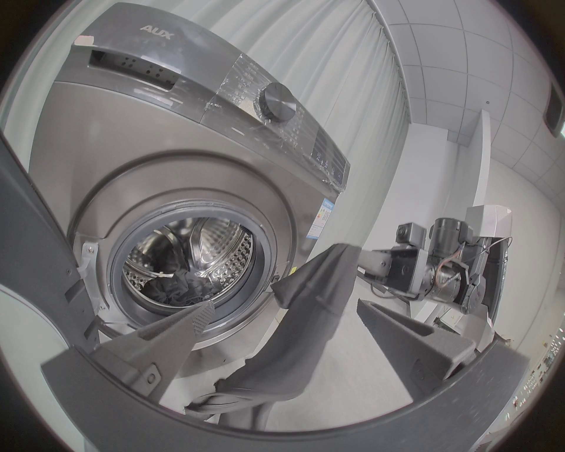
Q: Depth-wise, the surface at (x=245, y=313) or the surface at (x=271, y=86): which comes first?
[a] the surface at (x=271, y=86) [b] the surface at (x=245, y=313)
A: a
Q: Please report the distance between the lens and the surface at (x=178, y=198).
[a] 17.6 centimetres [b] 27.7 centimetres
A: a
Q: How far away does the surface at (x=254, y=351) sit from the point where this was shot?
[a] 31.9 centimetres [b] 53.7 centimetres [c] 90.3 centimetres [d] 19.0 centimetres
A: b
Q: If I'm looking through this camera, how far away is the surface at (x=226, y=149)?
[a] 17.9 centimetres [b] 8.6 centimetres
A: a
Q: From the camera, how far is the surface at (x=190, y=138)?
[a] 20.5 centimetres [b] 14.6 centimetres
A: b
